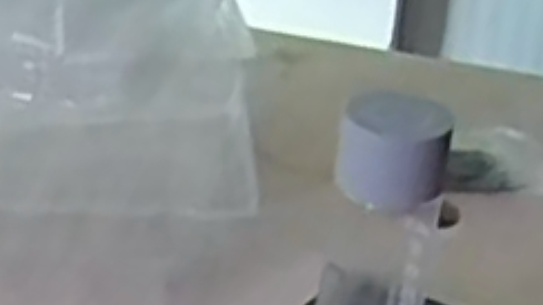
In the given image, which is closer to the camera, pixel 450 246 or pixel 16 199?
pixel 16 199

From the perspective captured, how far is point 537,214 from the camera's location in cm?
100.5

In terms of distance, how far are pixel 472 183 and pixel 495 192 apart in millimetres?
21

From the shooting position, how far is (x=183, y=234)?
0.804 m

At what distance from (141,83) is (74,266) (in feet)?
0.446

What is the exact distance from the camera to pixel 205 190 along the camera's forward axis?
90.8cm

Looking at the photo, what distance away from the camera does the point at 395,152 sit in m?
0.610

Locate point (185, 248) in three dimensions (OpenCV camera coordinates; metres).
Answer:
(-0.054, 0.061, 0.809)

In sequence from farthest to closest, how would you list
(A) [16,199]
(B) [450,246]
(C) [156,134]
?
(B) [450,246] → (C) [156,134] → (A) [16,199]

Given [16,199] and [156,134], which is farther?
[156,134]

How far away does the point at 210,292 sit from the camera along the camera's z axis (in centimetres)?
81.7

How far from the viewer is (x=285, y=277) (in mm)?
819

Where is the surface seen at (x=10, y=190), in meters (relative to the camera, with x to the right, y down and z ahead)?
(-0.162, 0.024, 0.798)

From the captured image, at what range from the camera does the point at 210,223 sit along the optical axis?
80.6cm

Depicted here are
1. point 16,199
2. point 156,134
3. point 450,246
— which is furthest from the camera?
point 450,246

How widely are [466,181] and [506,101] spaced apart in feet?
0.417

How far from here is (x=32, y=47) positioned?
0.694 meters

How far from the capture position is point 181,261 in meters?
0.811

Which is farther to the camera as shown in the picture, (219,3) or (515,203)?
(515,203)

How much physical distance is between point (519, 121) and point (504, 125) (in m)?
0.016

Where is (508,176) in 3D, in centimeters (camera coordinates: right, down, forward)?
(20.0, 2.0, 105.9)

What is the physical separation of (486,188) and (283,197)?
6.66 inches

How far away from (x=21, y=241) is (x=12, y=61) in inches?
5.15
